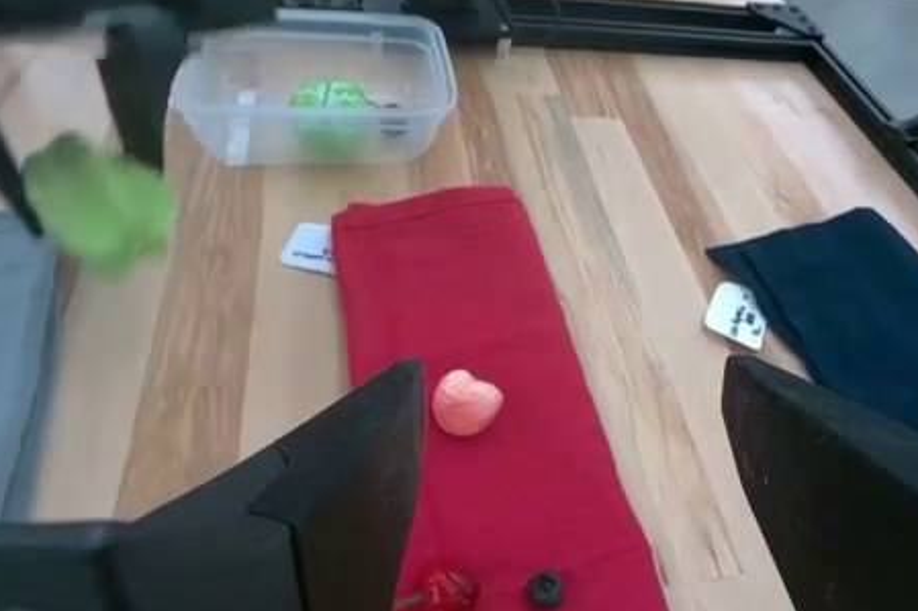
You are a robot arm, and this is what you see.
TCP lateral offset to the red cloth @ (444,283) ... 1.9 inches to the left.
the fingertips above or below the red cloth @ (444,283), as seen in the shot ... Below.
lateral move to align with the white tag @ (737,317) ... 4.9 inches to the right.
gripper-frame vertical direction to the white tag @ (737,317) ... Down.
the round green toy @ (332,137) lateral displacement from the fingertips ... 4.9 inches to the left.
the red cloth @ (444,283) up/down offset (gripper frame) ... 3.3 inches down.
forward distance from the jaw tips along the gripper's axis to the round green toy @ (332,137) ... 12.7 inches.
